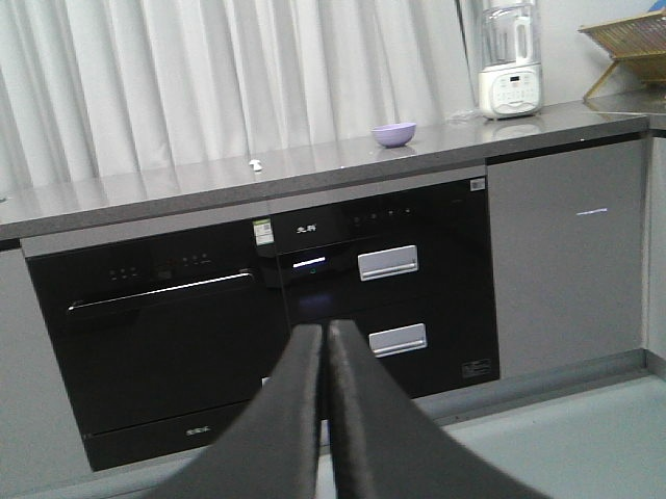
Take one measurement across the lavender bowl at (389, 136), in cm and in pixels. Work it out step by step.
Real size ≈ 11.2 cm
Opposite edges: (375, 138), (414, 133)
Size in the image = √((414 − 375)² + (138 − 133)²) = 39 px
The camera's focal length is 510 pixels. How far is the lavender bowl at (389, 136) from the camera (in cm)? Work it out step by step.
Distance from the camera = focal length × real size / size in the image = 510 × 11.2 / 39 = 146.5 cm
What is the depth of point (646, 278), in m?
1.521
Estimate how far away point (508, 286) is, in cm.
146.4
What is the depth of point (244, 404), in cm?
141.1
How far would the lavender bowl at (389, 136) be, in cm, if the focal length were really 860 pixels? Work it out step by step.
Distance from the camera = focal length × real size / size in the image = 860 × 11.2 / 39 = 247.0 cm
